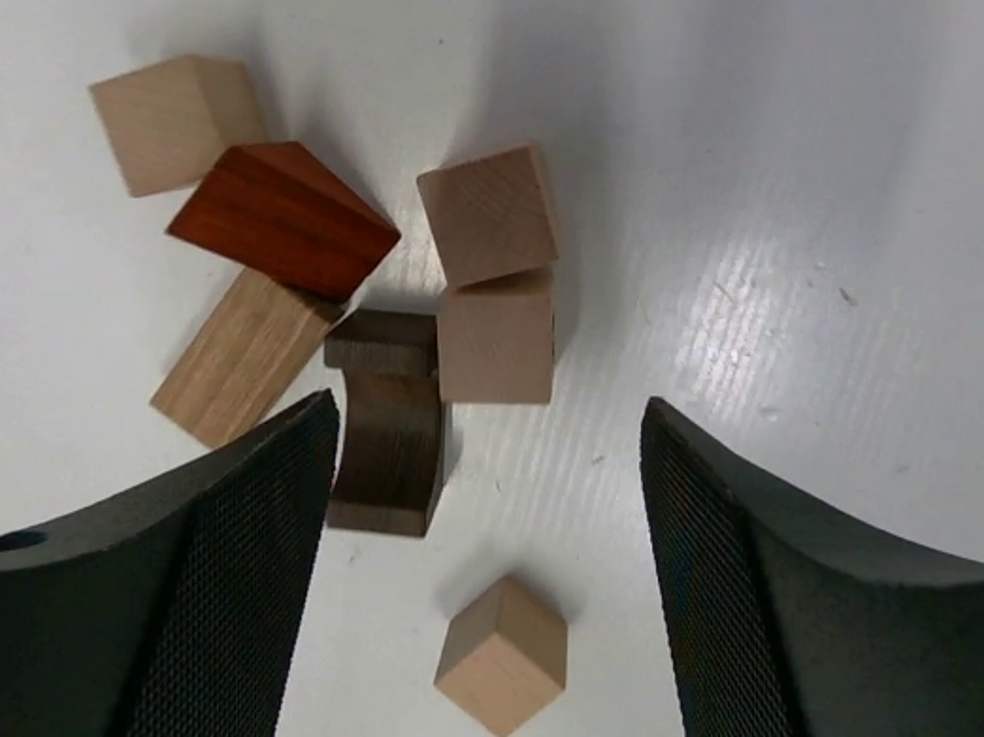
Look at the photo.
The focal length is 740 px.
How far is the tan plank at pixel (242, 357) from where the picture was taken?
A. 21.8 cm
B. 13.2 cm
A.
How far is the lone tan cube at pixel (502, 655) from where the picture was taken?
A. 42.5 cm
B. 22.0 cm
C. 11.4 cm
B.
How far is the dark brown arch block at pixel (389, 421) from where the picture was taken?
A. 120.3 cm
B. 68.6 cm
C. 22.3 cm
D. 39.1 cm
C.
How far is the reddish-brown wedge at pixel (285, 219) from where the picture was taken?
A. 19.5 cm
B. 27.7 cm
A.
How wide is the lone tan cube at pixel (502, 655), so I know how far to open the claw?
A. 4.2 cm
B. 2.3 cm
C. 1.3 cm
A.
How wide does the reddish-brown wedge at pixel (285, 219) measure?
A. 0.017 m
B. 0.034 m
B.
